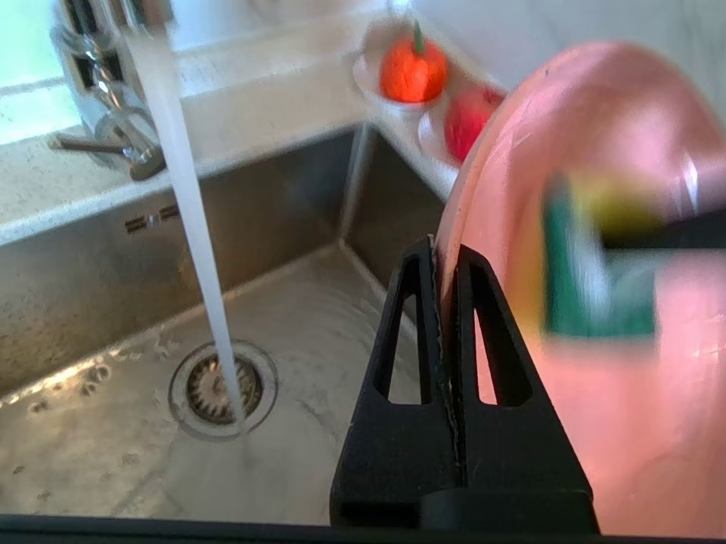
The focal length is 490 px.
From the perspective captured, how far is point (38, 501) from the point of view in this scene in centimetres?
48.1

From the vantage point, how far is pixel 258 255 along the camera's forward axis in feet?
1.982

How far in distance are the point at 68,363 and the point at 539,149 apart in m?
0.553

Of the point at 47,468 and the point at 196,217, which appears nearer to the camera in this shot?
the point at 196,217

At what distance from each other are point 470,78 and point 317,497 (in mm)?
489

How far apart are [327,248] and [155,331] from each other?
236 millimetres

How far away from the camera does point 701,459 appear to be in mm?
209

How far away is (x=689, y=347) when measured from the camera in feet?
0.725

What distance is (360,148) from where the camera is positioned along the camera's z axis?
1.884 feet

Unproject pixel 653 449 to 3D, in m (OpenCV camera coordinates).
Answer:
(0.129, 0.079, 0.210)

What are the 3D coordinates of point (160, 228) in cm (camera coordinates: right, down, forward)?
(-19.7, -4.2, 49.4)

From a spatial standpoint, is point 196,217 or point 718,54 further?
point 718,54

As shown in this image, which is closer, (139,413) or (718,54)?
(718,54)

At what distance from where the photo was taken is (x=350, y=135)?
1.844 ft

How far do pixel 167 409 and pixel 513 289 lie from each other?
484 millimetres

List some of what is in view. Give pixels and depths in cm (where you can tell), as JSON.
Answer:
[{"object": "red fruit", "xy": [470, 121], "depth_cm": 50.0}, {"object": "orange fruit", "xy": [411, 72], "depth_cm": 54.5}, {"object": "drain strainer", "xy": [221, 387]}]

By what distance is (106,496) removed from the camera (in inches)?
19.40

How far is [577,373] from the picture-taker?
0.192m
